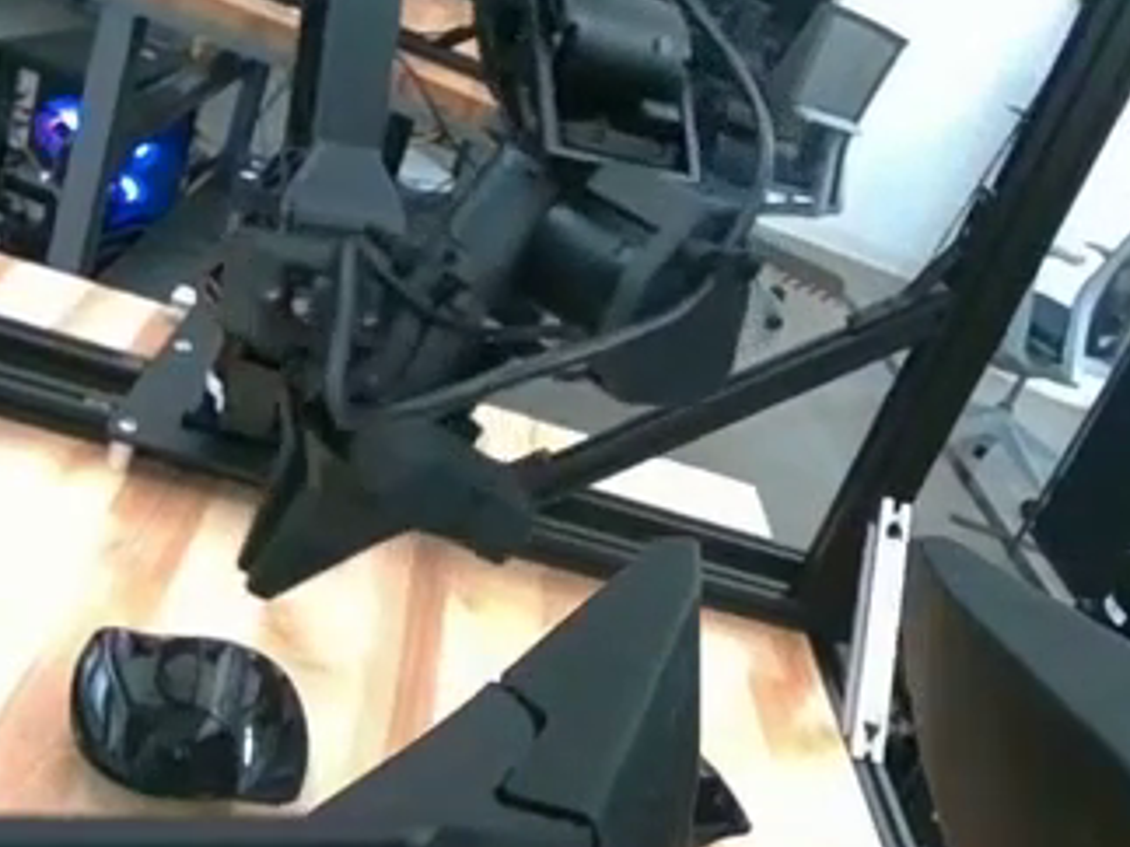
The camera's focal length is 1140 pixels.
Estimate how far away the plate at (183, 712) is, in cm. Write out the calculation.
Real span ≈ 8.4 cm
Opposite edges: (72, 705), (305, 731)
Span in the image = √((305 - 72)² + (731 - 705)²) = 234 px
Distance = focal length × real span / span in the image = 1140 × 8.4 / 234 = 40.9 cm
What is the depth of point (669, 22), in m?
0.436
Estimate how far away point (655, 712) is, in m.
0.075
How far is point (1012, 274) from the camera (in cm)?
63.1
